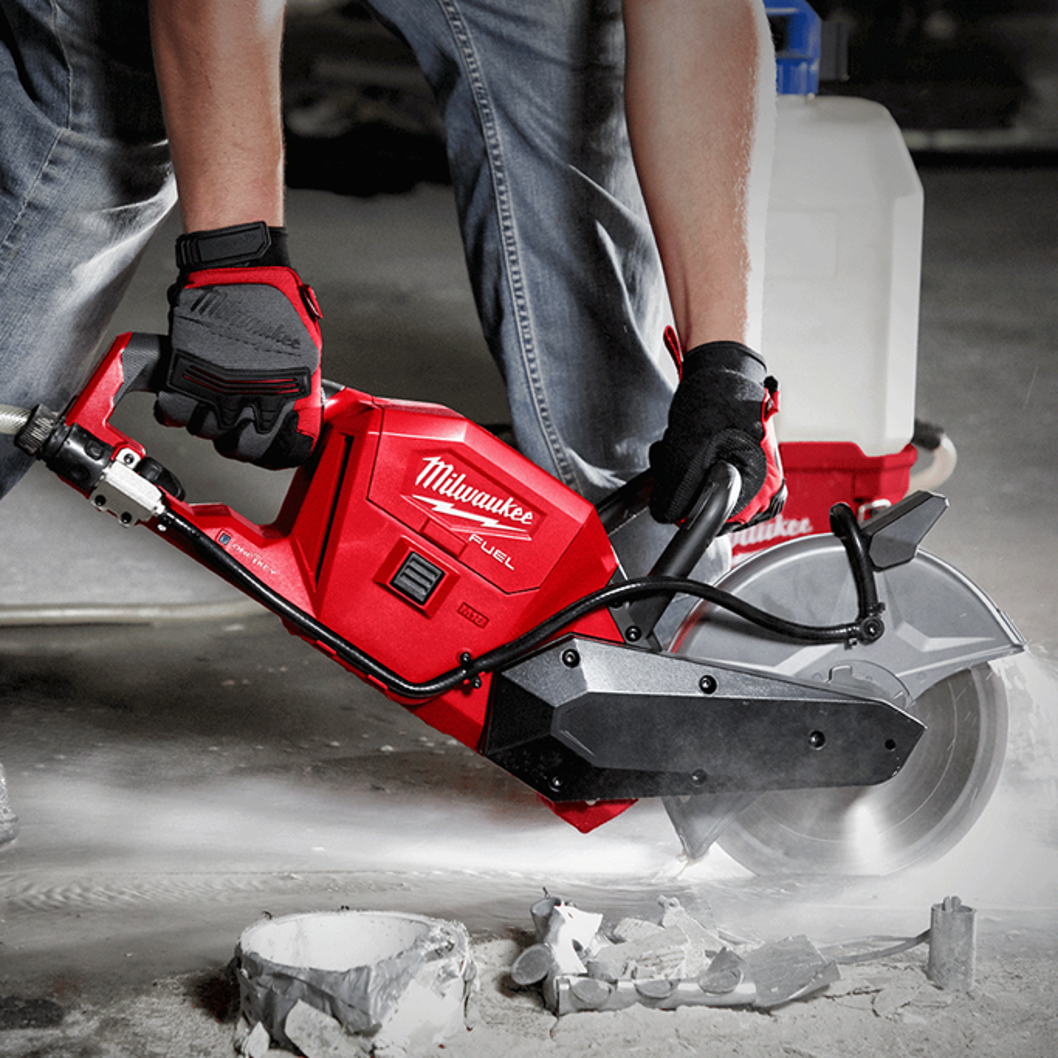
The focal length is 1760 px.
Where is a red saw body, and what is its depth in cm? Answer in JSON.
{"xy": [581, 629], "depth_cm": 120.2}
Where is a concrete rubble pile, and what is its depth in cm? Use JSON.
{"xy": [660, 962], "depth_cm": 114.4}
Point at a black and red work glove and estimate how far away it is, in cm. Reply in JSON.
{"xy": [242, 349], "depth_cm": 115.2}
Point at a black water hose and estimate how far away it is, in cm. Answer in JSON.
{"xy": [504, 651], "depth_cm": 116.9}
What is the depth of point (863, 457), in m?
1.668
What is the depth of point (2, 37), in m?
1.360
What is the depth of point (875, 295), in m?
1.653
